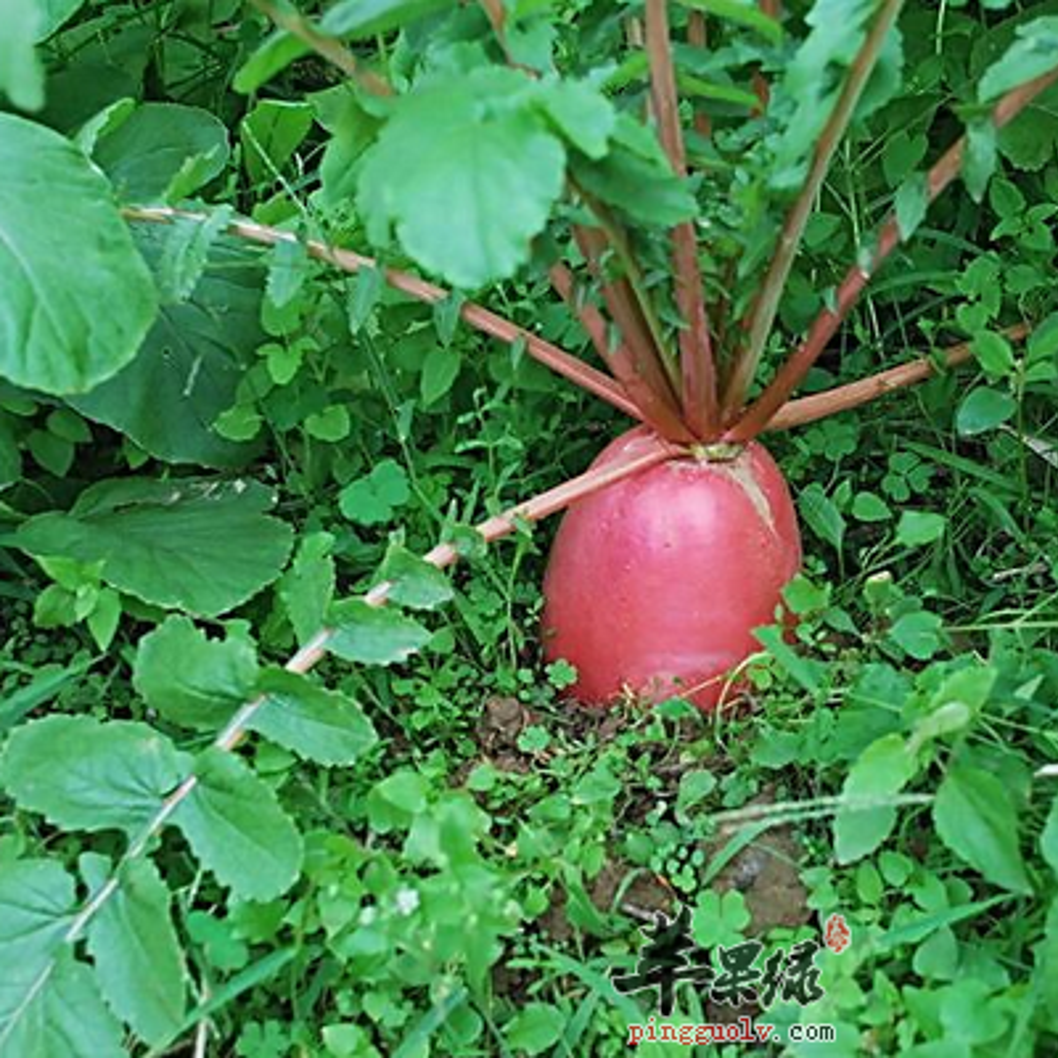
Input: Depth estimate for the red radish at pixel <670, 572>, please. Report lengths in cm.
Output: About 110.3 centimeters.
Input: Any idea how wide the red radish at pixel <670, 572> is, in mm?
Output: About 93 millimeters.
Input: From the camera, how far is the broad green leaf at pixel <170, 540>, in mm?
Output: About 1132 millimeters.
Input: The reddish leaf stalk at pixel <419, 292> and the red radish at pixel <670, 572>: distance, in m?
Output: About 0.150 meters.
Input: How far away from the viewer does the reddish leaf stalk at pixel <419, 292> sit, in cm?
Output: About 110.6 centimeters.
